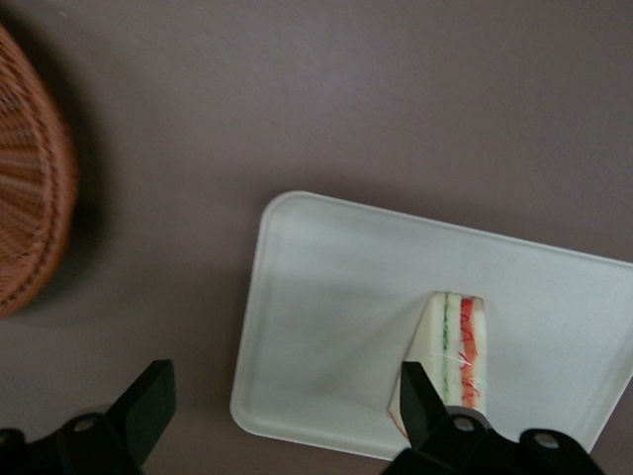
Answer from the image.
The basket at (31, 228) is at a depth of 33.8 centimetres.
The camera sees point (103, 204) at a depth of 34.3 centimetres.
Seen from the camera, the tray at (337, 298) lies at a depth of 36.2 centimetres.
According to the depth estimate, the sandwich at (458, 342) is 33.1 centimetres from the camera.
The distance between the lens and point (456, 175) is 32.6 centimetres.
